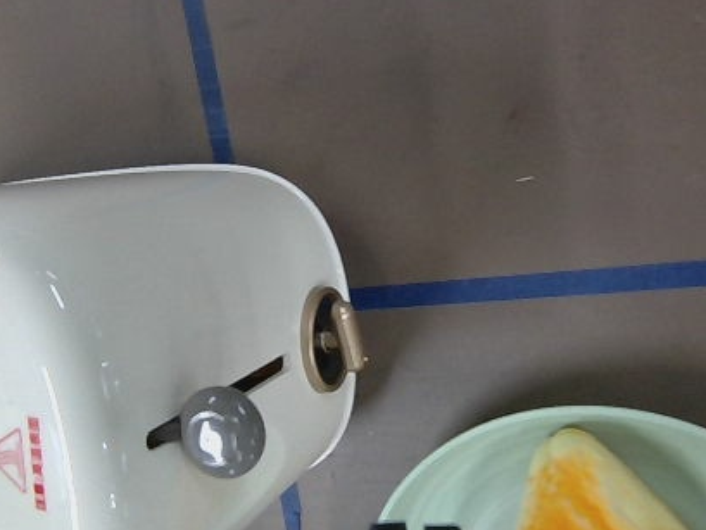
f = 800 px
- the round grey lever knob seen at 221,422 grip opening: 2.2 cm
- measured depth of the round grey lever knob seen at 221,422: 20.7 cm
